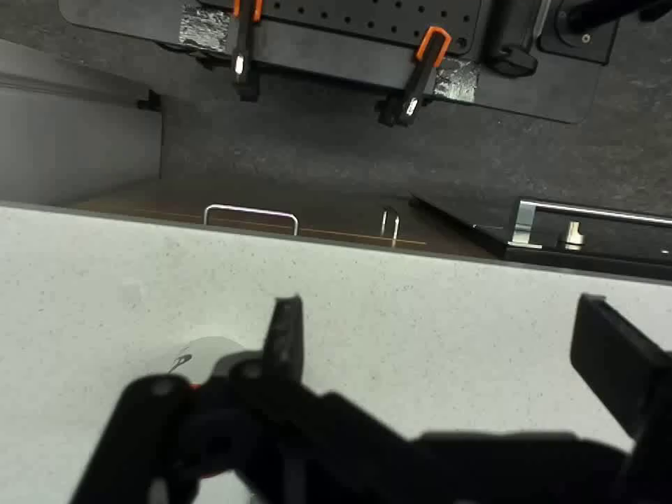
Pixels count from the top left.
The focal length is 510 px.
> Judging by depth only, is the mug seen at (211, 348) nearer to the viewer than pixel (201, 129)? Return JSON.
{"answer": true}
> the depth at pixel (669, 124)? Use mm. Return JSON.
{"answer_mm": 1361}
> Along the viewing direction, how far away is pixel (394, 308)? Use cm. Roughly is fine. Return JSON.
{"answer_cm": 49}
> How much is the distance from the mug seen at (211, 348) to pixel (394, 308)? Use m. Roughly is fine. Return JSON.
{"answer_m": 0.17}
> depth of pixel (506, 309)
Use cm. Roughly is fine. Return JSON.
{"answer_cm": 50}
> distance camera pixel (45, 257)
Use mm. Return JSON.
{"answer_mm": 463}
